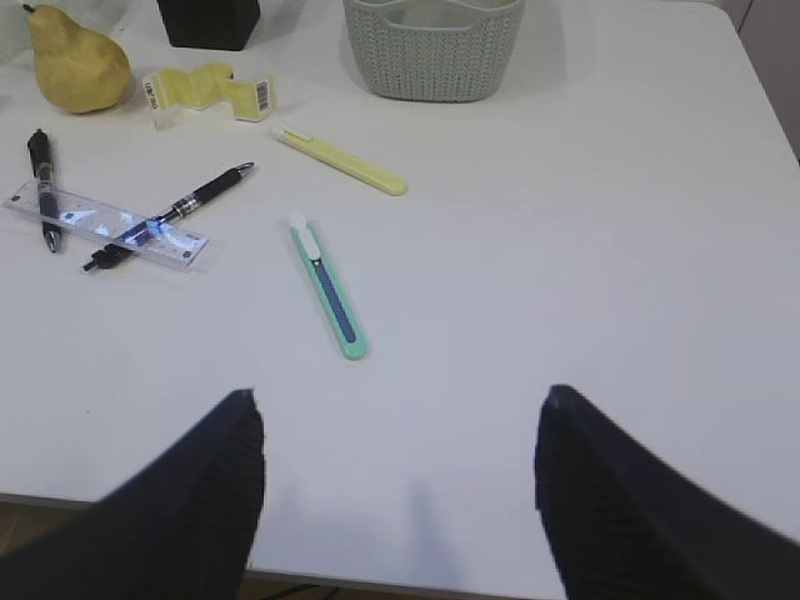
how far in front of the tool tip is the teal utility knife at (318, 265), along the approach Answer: approximately 28.6 cm
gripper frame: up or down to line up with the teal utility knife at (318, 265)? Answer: down
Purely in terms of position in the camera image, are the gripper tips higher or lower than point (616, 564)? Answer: higher
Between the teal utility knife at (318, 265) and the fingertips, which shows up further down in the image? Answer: the fingertips
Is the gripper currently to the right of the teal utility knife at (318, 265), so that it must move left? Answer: yes
